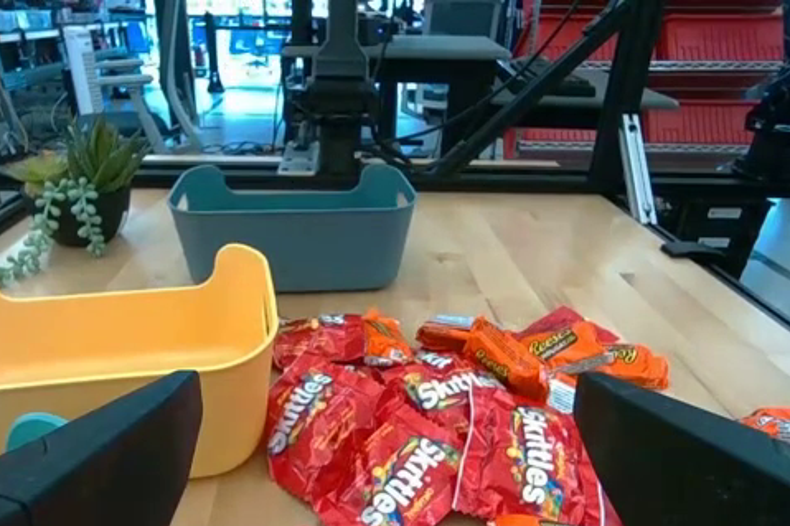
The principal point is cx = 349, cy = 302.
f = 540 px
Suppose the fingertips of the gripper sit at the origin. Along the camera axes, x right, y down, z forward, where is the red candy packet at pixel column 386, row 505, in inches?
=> (0.3, 3.0, 5.6)
